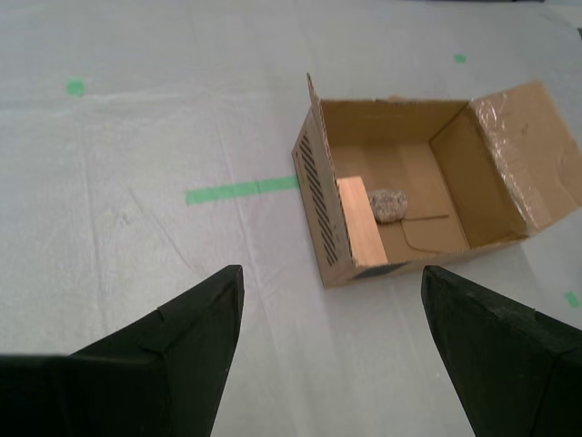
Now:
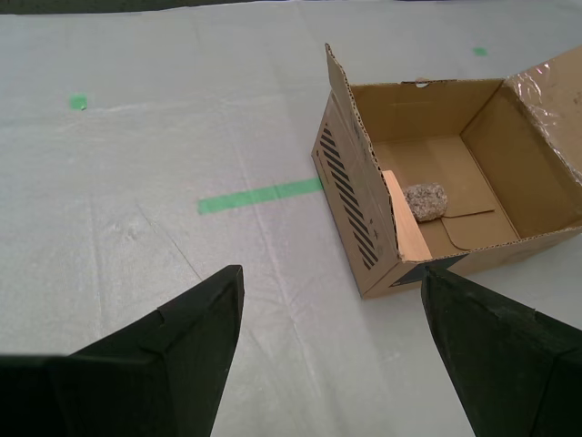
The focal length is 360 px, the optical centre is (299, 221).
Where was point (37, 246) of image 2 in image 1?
[40, 225]
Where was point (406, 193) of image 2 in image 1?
[372, 197]
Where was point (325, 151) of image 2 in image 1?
[302, 155]
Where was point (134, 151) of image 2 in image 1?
[128, 140]
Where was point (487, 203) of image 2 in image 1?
[443, 209]
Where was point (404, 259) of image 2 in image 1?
[357, 264]
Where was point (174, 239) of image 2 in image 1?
[163, 226]
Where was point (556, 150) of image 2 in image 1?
[502, 174]
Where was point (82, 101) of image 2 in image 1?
[79, 86]
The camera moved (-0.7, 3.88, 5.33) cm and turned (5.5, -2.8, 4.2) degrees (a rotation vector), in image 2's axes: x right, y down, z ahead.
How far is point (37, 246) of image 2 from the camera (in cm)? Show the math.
Match in image 1: (40, 225)
Lens distortion: small
Corrected for the turn = (40, 225) rotated by (-5.5, 2.8, -4.2) degrees = (66, 277)
Parallax in y = 277 - 246 = 31 px
Pixels from centre = 277 - 221 = 56 px
Depth = (focal length · move down - pixels from centre · move ahead) / parallax = (360 · 3.88 - 56 · 5.33) / 31 = (1396.8 - 298.48) / 31 = 1098.32 / 31 = 35.4 cm
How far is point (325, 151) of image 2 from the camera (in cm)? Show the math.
Match in image 1: (302, 155)
Lens distortion: small
Corrected for the turn = (302, 155) rotated by (-5.5, 2.8, -4.2) degrees = (316, 189)
Parallax in y = 189 - 151 = 38 px
Pixels from centre = 189 - 221 = -32 px
Depth = (focal length · move down - pixels from centre · move ahead) / parallax = (360 · 3.88 - (-32) · 5.33) / 38 = (1396.8 - (-170.56)) / 38 = 1567.36 / 38 = 41.2 cm
